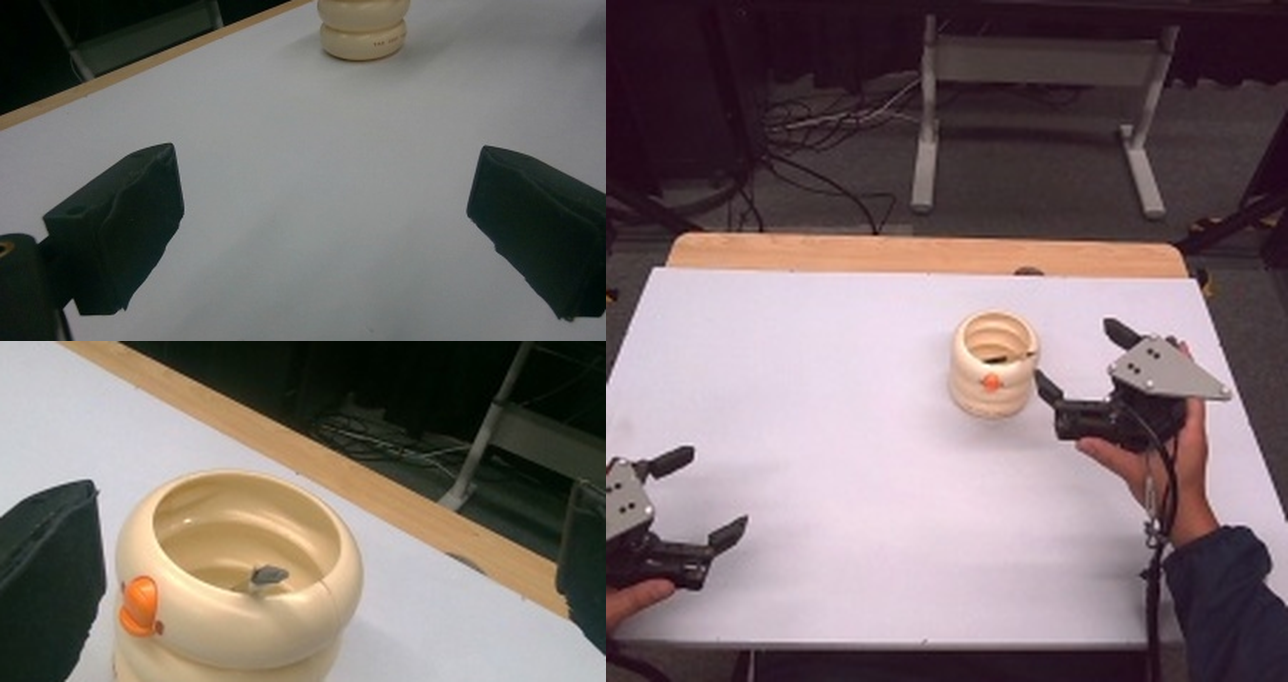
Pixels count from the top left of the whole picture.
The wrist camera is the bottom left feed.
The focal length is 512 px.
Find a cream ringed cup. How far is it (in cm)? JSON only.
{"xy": [238, 598], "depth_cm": 18.0}
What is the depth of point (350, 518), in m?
0.41
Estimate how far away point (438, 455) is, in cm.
209.0
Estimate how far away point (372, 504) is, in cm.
46.4
